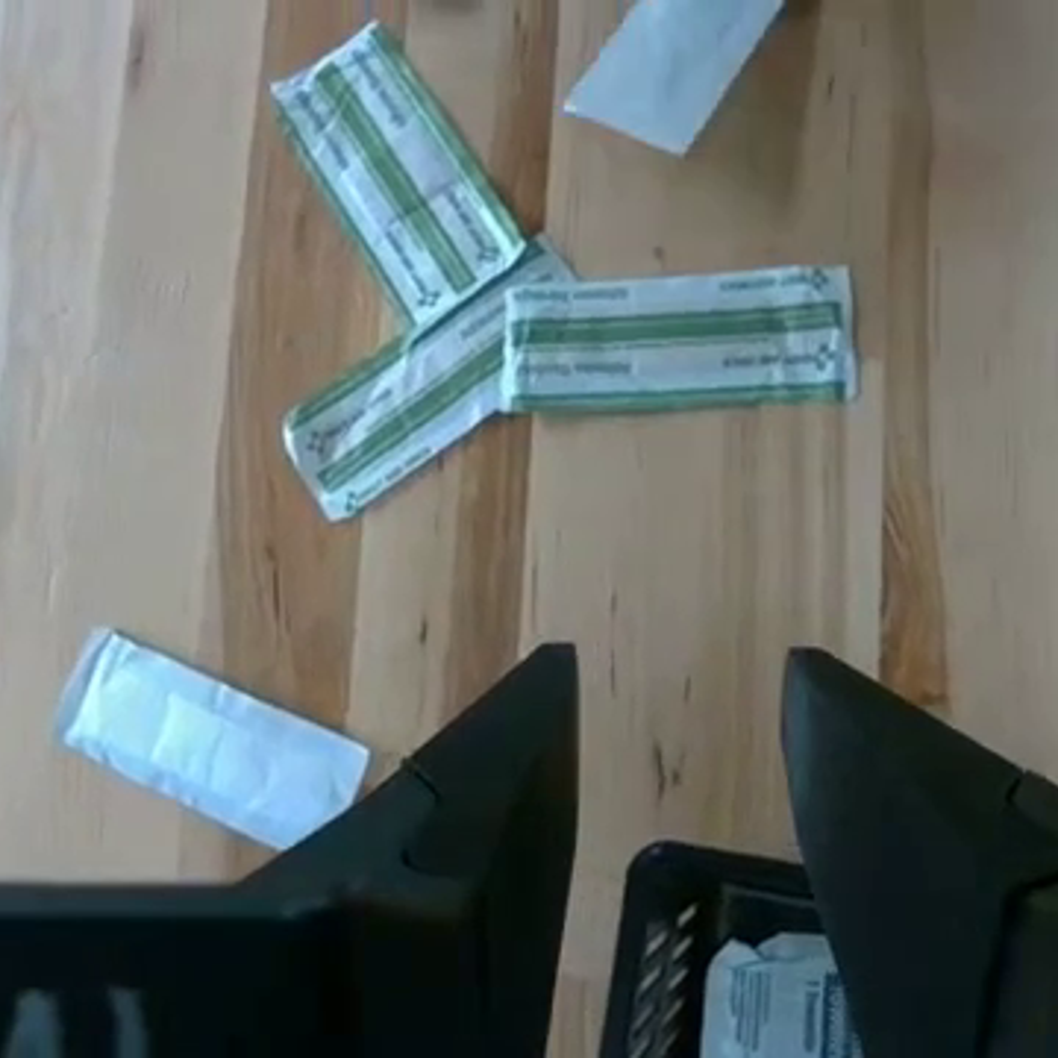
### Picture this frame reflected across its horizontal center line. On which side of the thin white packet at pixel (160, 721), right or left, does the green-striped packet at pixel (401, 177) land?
Right

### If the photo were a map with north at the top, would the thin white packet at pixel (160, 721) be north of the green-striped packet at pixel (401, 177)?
No

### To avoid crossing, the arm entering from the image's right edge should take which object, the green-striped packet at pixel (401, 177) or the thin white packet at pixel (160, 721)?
The green-striped packet

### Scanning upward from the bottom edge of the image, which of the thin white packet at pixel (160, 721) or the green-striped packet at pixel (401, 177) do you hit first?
The thin white packet

